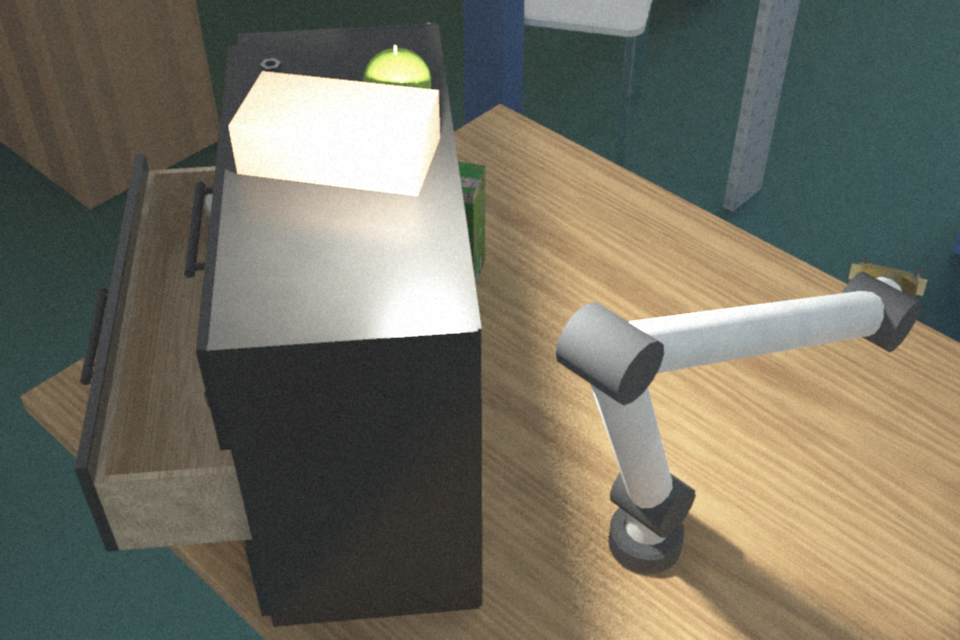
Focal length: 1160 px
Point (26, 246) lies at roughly 310 cm from the camera.
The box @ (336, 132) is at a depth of 108 cm.
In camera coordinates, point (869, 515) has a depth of 136 cm.
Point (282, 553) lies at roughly 117 cm from the camera.
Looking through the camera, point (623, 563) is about 130 cm away.
